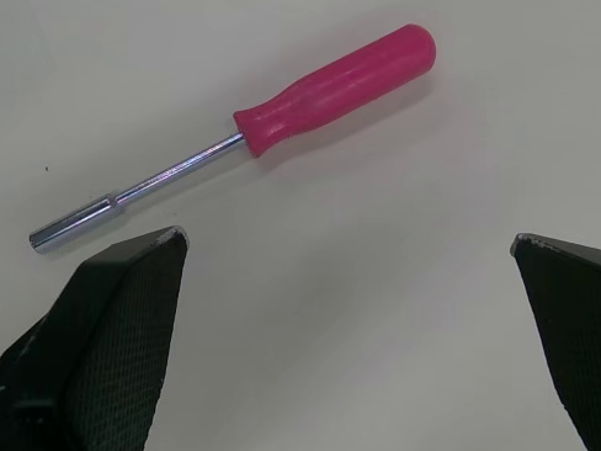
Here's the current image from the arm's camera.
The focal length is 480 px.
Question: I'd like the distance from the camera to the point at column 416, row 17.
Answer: 19.8 centimeters

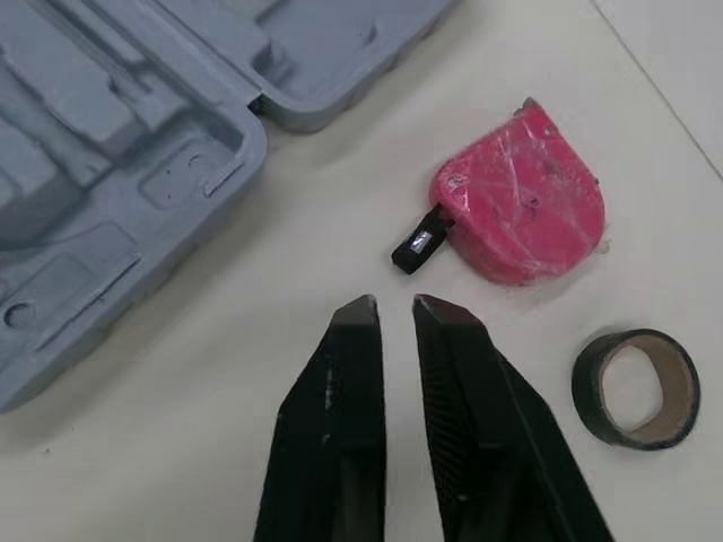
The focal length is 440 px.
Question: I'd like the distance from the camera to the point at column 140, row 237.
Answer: 14.1 centimeters

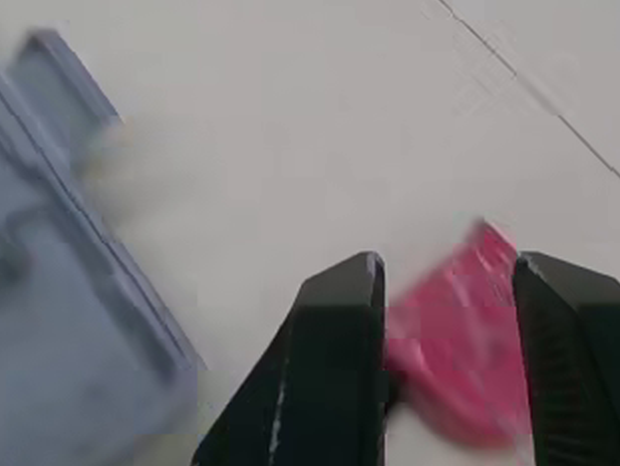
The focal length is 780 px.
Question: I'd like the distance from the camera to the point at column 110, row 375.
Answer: 20.8 centimeters

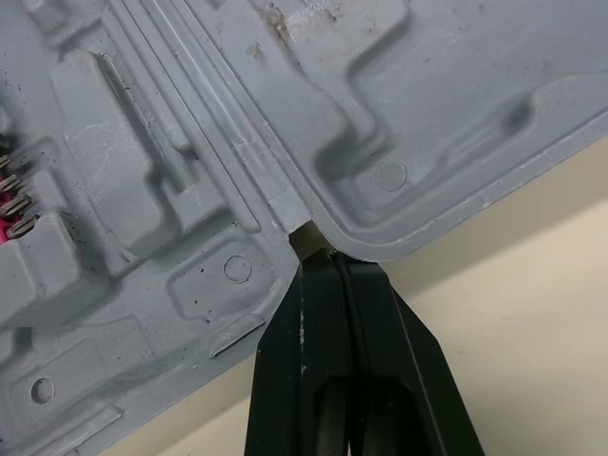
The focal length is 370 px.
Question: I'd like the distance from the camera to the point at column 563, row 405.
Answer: 9.3 centimeters

